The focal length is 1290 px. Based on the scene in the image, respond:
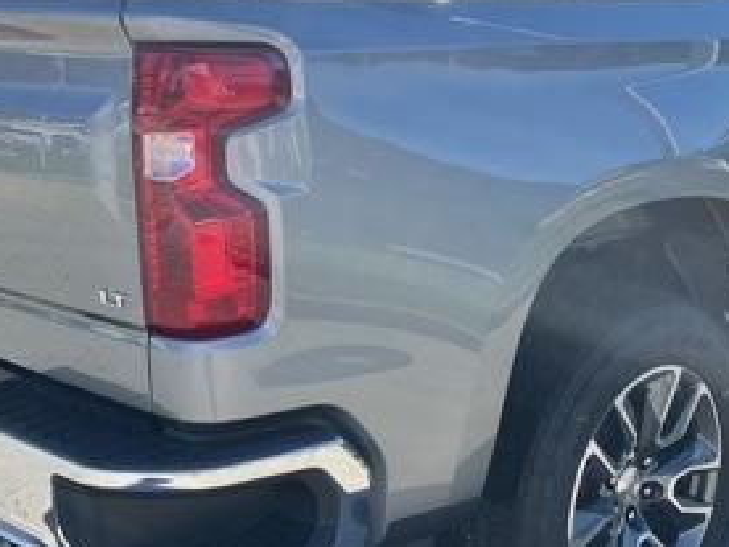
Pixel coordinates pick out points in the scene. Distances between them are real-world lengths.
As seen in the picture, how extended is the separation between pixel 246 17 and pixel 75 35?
32 cm

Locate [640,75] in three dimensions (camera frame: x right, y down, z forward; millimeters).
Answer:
(600, -431, 2762)

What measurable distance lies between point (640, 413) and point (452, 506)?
2.11 ft

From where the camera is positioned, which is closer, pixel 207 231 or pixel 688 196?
pixel 207 231

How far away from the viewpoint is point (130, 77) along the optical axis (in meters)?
2.18

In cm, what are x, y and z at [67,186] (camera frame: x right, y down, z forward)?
(-51, -15, 231)

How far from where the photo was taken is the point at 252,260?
2.18m

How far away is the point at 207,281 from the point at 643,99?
1.11 m

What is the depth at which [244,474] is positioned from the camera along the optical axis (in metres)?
2.19

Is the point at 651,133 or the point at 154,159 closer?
the point at 154,159

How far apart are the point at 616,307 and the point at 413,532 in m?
0.74

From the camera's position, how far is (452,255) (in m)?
2.39

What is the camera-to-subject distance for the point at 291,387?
2.24 m

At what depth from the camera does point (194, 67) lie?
2.14 m

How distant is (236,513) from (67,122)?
0.74 m

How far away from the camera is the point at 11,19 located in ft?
7.81

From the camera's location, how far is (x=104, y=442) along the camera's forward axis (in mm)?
2282

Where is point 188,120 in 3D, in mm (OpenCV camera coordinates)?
(-284, -251, 2141)

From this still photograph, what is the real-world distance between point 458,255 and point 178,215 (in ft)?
1.76

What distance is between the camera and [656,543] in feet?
10.0
